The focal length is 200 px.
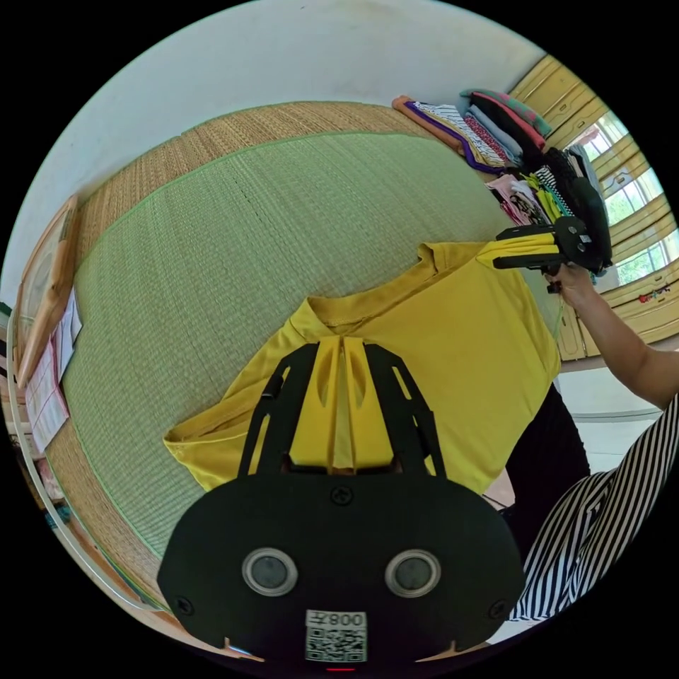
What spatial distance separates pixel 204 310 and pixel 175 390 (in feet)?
0.355

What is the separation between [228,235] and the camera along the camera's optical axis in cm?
23.4

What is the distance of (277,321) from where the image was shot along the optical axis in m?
0.234

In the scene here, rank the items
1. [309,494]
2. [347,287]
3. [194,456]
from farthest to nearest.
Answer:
[347,287]
[194,456]
[309,494]

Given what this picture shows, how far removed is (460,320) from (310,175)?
0.368m

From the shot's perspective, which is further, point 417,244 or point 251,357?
point 417,244

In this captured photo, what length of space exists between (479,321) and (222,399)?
15.97 inches

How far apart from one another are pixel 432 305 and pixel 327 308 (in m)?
0.157

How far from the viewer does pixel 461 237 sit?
34.6cm

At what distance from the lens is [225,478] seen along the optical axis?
174 mm

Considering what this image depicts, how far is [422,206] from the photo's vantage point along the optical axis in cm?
33.3

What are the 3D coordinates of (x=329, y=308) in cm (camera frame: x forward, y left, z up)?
(24.5, 1.5, 4.5)

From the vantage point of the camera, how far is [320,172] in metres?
0.288

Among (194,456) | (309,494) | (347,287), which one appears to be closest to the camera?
(309,494)

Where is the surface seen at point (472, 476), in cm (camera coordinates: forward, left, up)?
(24.6, -22.0, -22.0)

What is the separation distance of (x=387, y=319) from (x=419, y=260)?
0.140 meters

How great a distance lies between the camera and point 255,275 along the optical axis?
236 mm

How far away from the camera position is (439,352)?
0.267 metres

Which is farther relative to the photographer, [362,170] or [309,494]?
[362,170]

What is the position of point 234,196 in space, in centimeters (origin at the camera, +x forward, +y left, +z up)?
(24.4, 17.6, 24.2)

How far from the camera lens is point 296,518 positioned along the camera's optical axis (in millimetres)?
41

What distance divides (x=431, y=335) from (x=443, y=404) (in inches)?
3.97

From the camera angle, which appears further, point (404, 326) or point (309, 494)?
point (404, 326)
